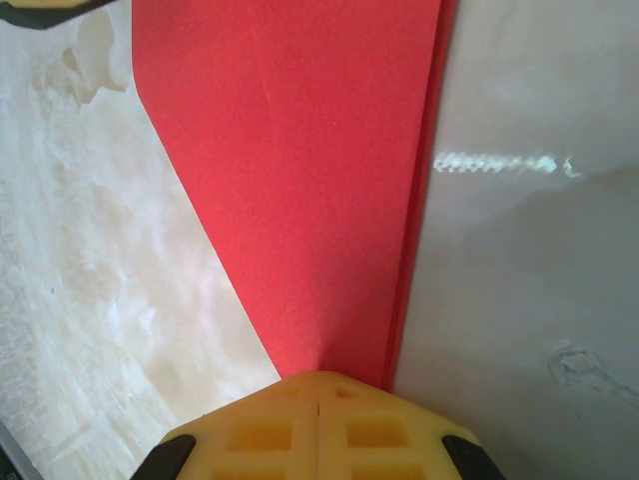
Looking at this photo, what's the depth of point <33, 139> in centimeters? Format: JSON -> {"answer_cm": 17.6}
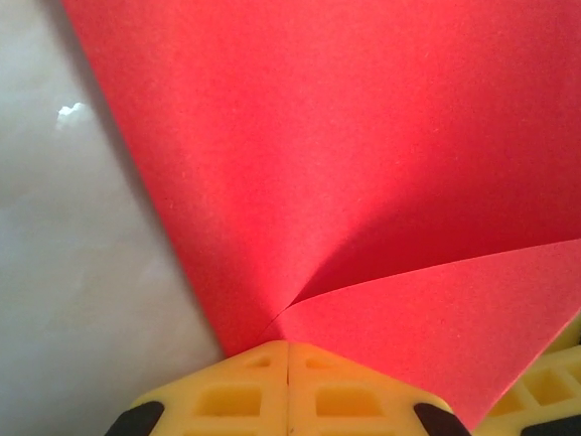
Looking at this photo, what's the depth of point <140, 349> in centimeters? Format: JSON -> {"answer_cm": 7.2}
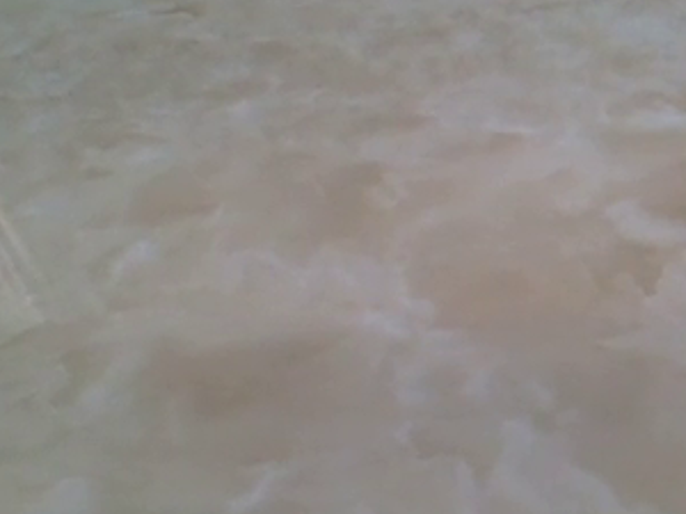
Looking at this photo, what's the depth of point <428, 384> in centimeters? Format: JSON -> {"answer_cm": 23.3}
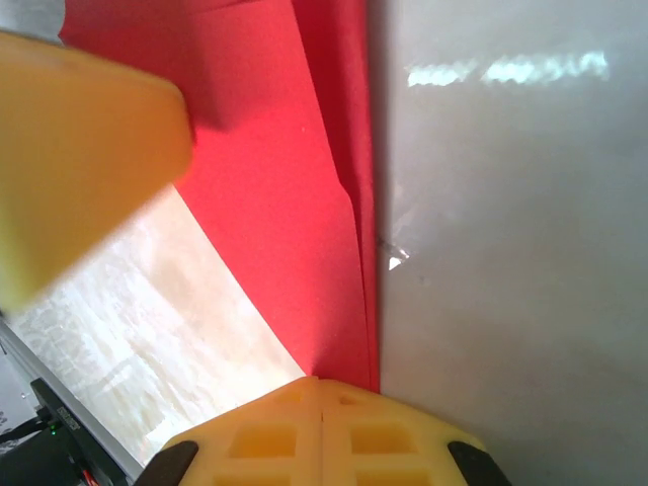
Looking at this photo, what's the depth of point <148, 157> in centimeters? Format: JSON -> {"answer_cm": 6.7}
